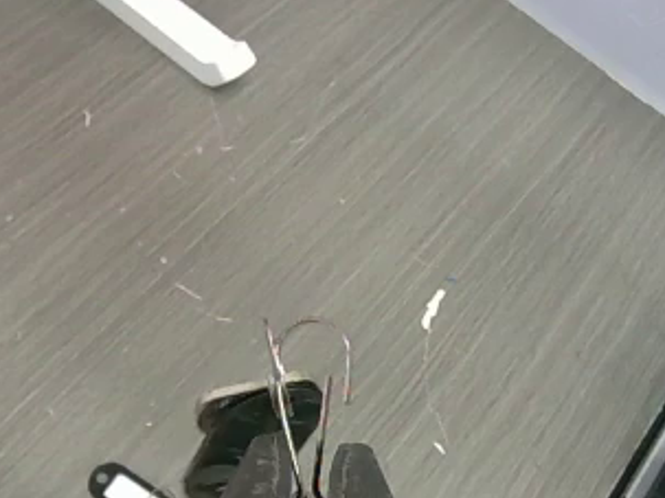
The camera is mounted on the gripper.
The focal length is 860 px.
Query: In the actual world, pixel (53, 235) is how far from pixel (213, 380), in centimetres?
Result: The direct distance between pixel (53, 235) and pixel (213, 380) works out to 12.7 centimetres.
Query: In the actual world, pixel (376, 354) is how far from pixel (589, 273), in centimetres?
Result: The direct distance between pixel (376, 354) and pixel (589, 273) works out to 17.0 centimetres.
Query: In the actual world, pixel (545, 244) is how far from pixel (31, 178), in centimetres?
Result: The direct distance between pixel (545, 244) and pixel (31, 178) works out to 33.1 centimetres.
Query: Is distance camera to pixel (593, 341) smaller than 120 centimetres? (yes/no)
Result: yes
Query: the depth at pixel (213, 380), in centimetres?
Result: The camera is separated from pixel (213, 380) by 47.3 centimetres.
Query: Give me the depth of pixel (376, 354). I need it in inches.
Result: The camera is separated from pixel (376, 354) by 20.0 inches.
